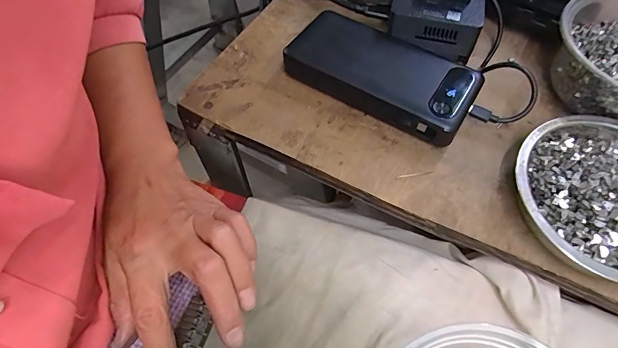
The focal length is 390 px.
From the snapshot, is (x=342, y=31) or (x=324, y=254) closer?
(x=324, y=254)

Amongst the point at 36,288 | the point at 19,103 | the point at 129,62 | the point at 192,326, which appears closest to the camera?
the point at 19,103

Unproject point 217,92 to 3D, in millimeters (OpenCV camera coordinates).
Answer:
(-78, -70, 337)

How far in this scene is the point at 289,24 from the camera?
0.379 m

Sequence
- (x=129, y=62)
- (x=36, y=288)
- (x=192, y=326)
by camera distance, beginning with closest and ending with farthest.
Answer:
(x=36, y=288) < (x=192, y=326) < (x=129, y=62)

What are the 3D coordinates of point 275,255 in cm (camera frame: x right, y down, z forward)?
(-2.4, 5.9, 29.0)

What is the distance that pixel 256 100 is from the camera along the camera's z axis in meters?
0.334

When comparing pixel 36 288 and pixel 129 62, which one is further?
pixel 129 62

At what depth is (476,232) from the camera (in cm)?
26.3

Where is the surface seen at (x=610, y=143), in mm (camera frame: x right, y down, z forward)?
(232, -24, 286)

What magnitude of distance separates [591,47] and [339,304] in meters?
0.263

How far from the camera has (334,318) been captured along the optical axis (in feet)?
0.861

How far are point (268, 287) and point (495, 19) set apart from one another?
322mm

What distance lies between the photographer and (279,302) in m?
0.270

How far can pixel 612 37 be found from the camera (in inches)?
10.55

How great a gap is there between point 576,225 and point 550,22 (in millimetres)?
189

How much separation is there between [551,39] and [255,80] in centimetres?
26.3

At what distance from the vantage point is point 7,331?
0.696 feet

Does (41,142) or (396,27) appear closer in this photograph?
(41,142)

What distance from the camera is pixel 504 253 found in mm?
259

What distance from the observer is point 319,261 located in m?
0.284

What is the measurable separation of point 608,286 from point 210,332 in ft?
0.845

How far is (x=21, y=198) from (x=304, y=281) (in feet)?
0.567
